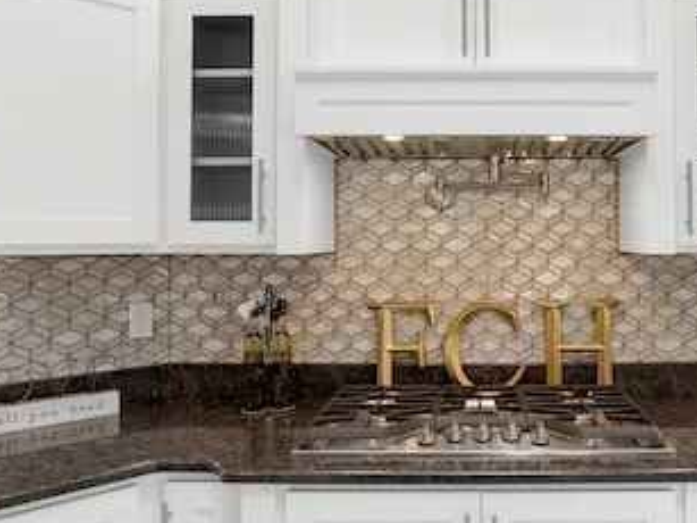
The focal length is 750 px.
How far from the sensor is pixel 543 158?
233 centimetres

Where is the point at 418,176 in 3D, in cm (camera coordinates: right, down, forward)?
(24, -28, 241)

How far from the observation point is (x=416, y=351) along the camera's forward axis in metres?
2.40

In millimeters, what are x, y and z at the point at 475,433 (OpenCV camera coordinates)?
(321, 426, 1845)

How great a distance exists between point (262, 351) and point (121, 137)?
0.74 m

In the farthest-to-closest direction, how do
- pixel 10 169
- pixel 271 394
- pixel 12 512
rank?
pixel 271 394, pixel 10 169, pixel 12 512

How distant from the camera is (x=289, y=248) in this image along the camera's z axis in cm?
213

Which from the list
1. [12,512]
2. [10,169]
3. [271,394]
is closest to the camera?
[12,512]

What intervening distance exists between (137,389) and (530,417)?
1284mm

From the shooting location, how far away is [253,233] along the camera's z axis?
218cm

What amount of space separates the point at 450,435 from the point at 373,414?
30 cm

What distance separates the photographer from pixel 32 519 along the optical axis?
170cm

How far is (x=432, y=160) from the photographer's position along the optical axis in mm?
2401

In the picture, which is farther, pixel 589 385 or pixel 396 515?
pixel 589 385

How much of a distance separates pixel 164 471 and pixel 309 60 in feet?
3.53

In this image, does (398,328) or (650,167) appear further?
(398,328)

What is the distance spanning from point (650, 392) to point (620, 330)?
8.6 inches

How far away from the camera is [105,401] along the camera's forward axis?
2285 mm

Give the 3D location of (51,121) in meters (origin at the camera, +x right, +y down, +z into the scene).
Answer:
(-0.73, -0.36, 2.02)

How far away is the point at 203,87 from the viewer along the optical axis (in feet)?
7.30

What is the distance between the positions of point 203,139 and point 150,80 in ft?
0.68

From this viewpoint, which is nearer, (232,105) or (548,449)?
(548,449)

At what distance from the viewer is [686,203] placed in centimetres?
197
